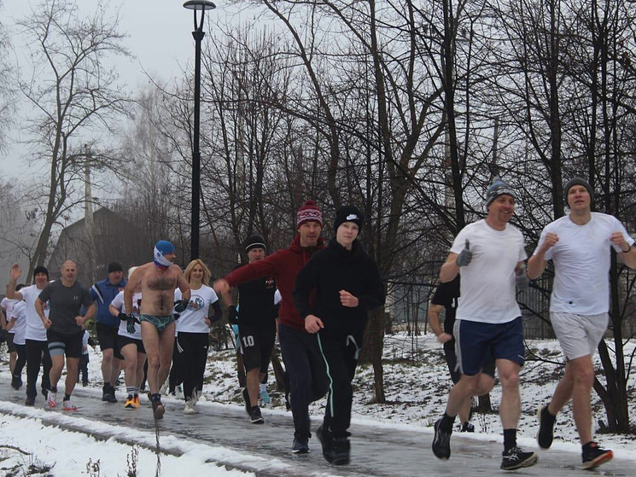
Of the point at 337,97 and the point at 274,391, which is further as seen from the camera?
the point at 274,391

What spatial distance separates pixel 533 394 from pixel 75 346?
7726 millimetres

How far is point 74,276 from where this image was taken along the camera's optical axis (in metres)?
14.2

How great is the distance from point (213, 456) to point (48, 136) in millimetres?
34574

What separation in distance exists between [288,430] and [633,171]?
7084mm

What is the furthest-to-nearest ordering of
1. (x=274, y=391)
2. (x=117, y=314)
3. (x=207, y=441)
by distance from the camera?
1. (x=274, y=391)
2. (x=117, y=314)
3. (x=207, y=441)

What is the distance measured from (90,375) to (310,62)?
12.4 meters

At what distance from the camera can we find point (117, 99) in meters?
39.0

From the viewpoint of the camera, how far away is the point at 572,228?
23.9 ft

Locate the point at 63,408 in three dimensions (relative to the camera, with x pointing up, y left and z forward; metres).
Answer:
(-2.29, 3.43, 13.31)

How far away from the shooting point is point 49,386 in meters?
14.3

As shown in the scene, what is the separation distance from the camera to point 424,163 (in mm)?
15969

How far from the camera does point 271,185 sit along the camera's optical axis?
62.1 feet

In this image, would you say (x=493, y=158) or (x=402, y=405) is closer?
(x=493, y=158)

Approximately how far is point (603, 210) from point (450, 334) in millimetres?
4485

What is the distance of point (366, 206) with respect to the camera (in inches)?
642

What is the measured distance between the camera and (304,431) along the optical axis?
26.5ft

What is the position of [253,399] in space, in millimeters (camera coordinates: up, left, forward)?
(-1859, 738, 11367)

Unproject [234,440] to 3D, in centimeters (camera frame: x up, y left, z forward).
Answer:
(-190, 78, 926)

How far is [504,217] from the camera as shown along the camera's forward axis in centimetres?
726

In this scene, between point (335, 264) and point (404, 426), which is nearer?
point (335, 264)

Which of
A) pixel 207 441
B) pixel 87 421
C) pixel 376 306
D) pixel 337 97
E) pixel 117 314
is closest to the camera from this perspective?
pixel 376 306

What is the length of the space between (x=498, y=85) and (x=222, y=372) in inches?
509
